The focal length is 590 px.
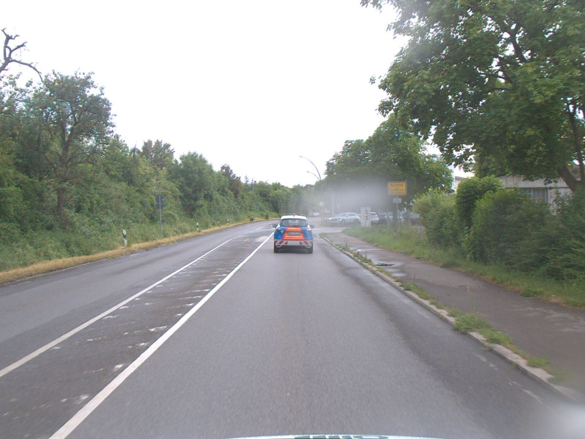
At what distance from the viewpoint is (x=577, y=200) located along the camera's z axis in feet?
41.4

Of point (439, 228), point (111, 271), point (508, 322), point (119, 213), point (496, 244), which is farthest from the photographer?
point (119, 213)

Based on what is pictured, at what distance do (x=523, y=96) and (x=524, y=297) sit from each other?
13.8 feet

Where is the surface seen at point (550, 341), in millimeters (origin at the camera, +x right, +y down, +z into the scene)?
(3115, 1402, 7048)

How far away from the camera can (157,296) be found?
38.4 ft

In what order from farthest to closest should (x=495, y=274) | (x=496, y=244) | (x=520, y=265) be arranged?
(x=496, y=244), (x=520, y=265), (x=495, y=274)

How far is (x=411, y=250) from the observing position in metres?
23.1

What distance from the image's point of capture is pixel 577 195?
12563 millimetres

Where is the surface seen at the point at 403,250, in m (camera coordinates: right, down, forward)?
(4.51, 1.20, 23.93)

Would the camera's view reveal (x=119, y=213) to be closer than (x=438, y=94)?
No

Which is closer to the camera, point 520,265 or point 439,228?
point 520,265

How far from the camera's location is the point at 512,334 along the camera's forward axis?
23.8 ft

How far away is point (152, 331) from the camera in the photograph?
26.1 feet

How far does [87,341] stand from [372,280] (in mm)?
8552

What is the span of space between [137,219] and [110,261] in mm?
22228

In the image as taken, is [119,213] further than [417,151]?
No

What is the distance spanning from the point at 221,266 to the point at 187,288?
542cm

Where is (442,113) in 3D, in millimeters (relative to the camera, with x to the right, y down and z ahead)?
(3664, -2458, 14330)

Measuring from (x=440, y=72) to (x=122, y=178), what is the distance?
129 feet

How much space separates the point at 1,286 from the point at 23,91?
7.85m

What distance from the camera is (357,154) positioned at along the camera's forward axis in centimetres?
5637

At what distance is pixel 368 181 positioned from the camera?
5398cm

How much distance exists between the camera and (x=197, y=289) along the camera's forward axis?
1287cm
